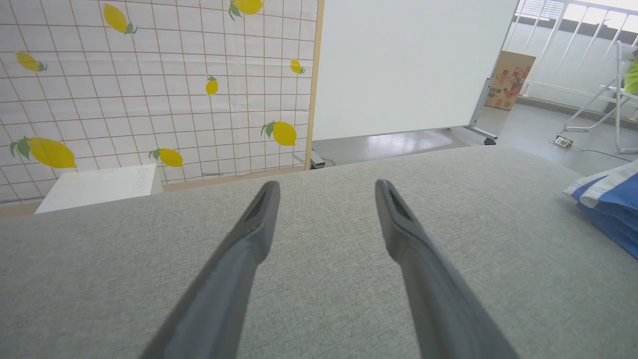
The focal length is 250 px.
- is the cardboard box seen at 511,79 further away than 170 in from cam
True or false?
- false
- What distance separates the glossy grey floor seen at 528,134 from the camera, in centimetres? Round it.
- It's roughly 173 cm from the lens.
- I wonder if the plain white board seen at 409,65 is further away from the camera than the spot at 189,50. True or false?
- true
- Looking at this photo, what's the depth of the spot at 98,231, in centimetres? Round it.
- It's about 19 cm away.
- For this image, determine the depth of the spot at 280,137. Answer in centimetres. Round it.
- I'd say 79 cm.
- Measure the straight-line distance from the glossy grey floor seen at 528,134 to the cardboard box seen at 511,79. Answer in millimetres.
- Just about 703 mm.
